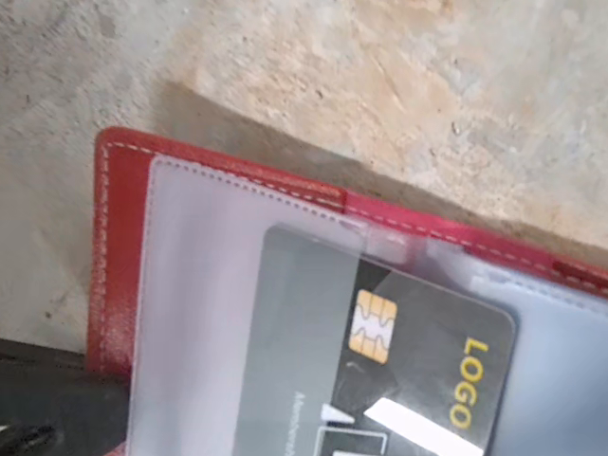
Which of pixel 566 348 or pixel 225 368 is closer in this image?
pixel 566 348

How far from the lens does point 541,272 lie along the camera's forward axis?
0.11 metres

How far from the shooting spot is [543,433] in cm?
10.4

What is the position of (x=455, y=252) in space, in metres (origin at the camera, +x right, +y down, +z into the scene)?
(0.029, 0.005, 0.115)

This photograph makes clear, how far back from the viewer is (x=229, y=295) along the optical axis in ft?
0.48

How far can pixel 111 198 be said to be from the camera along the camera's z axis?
172 mm

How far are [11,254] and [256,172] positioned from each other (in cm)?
9.7

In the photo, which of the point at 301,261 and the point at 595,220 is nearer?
the point at 595,220

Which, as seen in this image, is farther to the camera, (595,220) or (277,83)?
(277,83)

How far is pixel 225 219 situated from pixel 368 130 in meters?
0.04

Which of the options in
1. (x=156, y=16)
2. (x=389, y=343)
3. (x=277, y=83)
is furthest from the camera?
(x=156, y=16)

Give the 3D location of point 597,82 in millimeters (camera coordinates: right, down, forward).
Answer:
(50, -23, 101)

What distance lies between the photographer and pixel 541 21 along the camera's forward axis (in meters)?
0.11

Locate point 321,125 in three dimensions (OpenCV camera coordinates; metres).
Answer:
(0.005, -0.019, 0.137)

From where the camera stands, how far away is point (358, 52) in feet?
0.43

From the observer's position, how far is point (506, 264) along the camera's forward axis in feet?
0.36

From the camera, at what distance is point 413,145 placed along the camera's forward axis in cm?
12.4

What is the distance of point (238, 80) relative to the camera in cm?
15.0

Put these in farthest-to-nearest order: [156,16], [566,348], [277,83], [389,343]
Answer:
1. [156,16]
2. [277,83]
3. [389,343]
4. [566,348]

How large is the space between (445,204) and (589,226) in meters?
0.03

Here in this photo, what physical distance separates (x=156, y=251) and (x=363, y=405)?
2.50 inches

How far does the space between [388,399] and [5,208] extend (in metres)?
0.13
